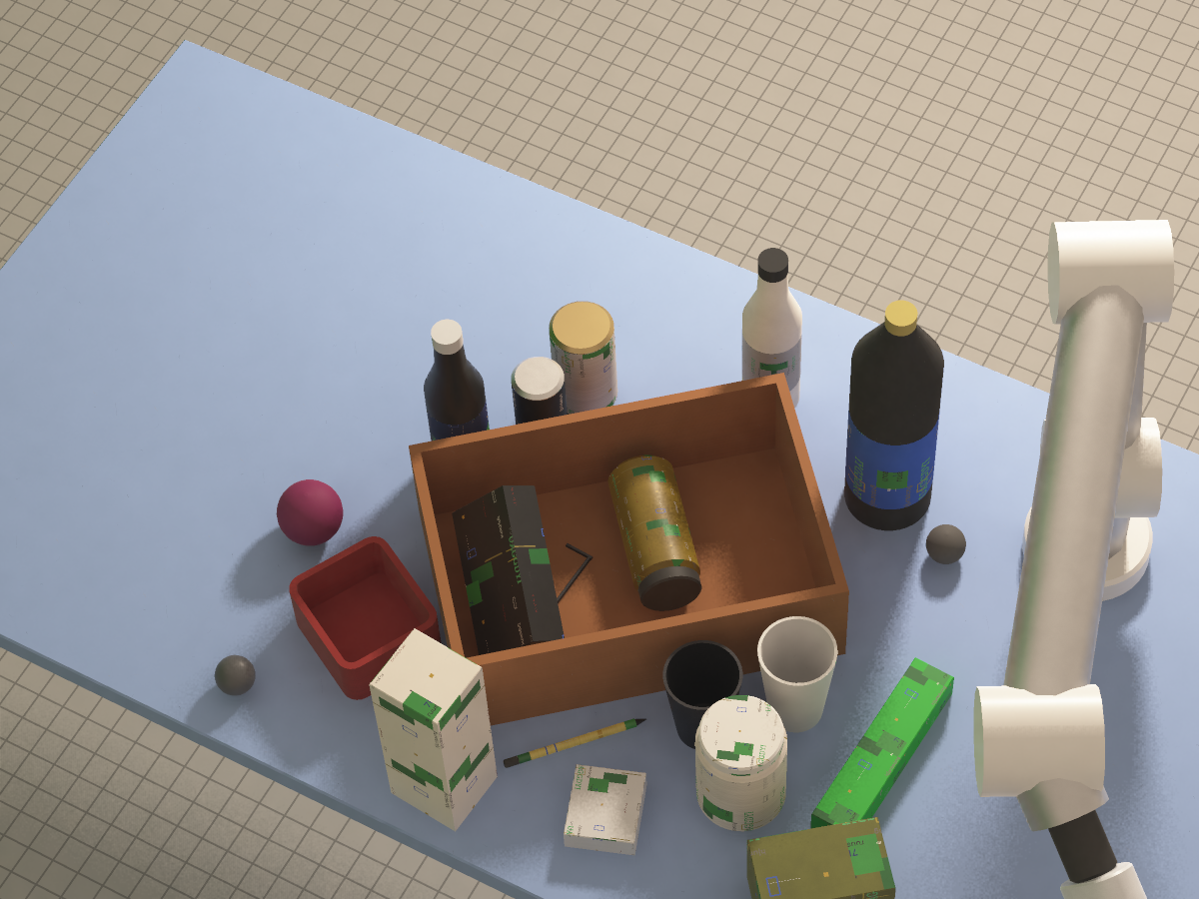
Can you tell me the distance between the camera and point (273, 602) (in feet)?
10.075

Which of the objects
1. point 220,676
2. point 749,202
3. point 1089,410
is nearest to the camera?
point 1089,410

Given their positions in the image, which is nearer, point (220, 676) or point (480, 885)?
point (220, 676)

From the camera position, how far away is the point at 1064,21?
4.429 metres

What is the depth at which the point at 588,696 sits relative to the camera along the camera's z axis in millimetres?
2977

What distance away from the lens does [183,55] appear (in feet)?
11.402

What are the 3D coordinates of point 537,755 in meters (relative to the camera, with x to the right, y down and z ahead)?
(-0.060, 0.295, 2.957)

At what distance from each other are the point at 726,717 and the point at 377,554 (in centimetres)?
42.5

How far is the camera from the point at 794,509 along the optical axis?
3.093 meters

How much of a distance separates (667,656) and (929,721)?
0.849ft

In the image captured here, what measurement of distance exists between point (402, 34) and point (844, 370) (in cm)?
146.7

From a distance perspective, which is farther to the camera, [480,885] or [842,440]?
[480,885]

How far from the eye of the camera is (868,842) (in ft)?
9.233

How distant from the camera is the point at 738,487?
10.243 feet

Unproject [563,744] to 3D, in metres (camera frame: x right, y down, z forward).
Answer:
(-0.035, 0.284, 2.961)

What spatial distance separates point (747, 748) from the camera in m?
2.819

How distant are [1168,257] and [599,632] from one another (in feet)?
2.076

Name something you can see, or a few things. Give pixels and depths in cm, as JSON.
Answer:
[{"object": "hex key", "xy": [578, 572], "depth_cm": 306.9}, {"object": "jar", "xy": [740, 763], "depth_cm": 281.1}]
